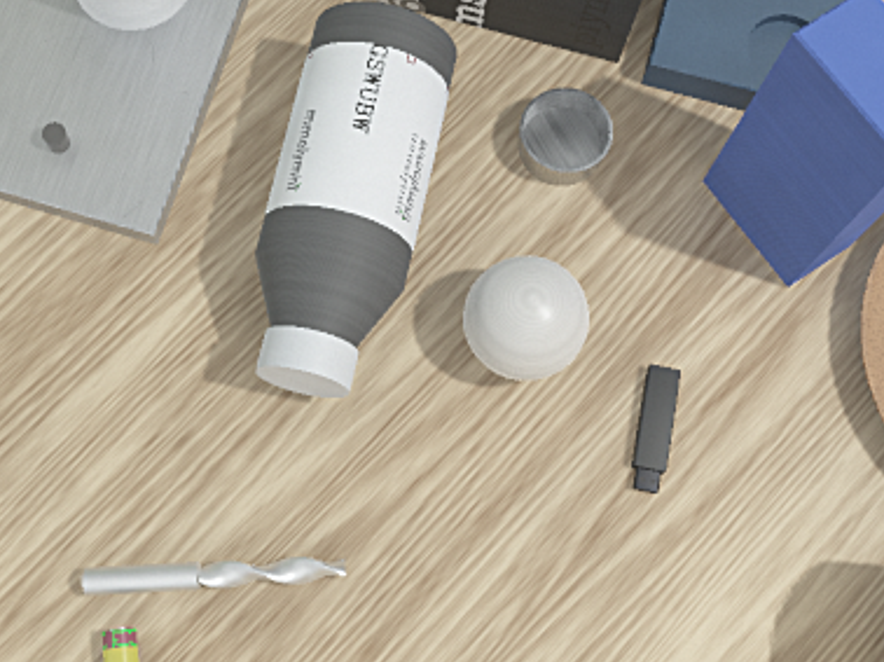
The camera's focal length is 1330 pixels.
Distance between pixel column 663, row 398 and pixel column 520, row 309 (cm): 6.3 cm
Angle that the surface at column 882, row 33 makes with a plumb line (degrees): 90 degrees
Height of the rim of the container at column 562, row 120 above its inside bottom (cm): 1.1 cm
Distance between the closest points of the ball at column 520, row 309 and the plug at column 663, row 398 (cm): 2.6 cm
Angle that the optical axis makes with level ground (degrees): 73 degrees
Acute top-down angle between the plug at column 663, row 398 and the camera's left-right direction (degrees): 79 degrees
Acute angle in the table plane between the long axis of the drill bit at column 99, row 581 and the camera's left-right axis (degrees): 4 degrees
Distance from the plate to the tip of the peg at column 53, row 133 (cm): 0.8 cm
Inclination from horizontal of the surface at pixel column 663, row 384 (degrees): 1 degree
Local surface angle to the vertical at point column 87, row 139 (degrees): 90 degrees
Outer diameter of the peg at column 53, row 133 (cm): 0.8 cm
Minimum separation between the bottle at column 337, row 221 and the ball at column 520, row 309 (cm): 2.0 cm
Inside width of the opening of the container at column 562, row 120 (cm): 2.9 cm
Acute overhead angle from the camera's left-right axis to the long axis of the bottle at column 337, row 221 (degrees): 78 degrees
